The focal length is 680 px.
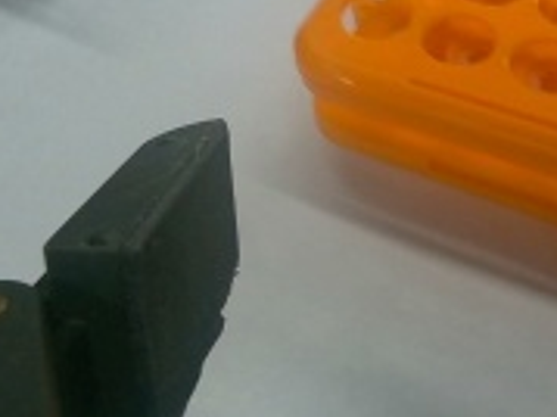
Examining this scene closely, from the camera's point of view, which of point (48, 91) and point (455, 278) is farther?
point (48, 91)

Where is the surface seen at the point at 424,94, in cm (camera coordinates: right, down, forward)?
(3.4, -2.6, 15.3)

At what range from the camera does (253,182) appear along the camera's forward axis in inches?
8.19

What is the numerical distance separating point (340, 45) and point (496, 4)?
43 mm

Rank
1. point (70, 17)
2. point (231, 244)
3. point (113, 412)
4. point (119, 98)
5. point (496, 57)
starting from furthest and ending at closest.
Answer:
point (70, 17), point (119, 98), point (496, 57), point (231, 244), point (113, 412)

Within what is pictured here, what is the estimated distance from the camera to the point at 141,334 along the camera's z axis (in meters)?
0.075

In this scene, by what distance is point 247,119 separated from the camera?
0.222 metres

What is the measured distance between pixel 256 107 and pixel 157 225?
15.0 cm

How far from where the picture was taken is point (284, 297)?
186mm

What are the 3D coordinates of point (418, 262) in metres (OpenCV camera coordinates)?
(0.039, 0.015, 0.183)

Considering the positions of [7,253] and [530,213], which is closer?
[530,213]

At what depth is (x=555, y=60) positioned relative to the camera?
152 mm

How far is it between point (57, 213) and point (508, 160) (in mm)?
134

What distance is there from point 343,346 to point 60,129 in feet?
0.395

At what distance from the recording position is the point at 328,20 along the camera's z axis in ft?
0.558

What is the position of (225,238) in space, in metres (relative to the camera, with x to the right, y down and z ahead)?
(-0.007, 0.004, 0.098)

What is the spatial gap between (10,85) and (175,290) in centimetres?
19.0

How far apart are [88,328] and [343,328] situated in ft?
0.360

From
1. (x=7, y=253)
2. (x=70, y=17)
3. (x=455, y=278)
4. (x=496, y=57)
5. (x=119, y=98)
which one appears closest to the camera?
(x=496, y=57)

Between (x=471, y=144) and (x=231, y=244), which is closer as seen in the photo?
(x=231, y=244)

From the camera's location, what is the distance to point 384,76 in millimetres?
157

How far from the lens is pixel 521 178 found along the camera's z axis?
0.524 ft

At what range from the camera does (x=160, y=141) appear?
3.91 inches
